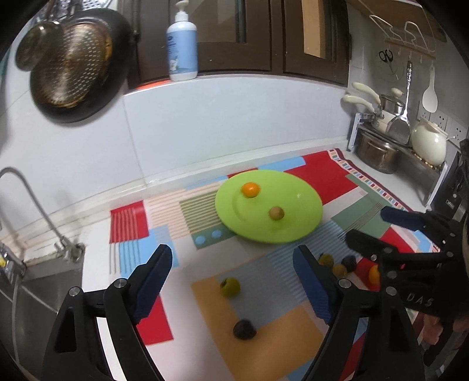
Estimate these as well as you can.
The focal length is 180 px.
* **the green fruit located at (230, 287) distance from the lime green plate located at (246, 216):** 0.151 metres
* **width of the green fruit located at (230, 287) in scene:** 0.027 metres
* **sensor-to-lime green plate located at (246, 216) distance:** 0.337 metres
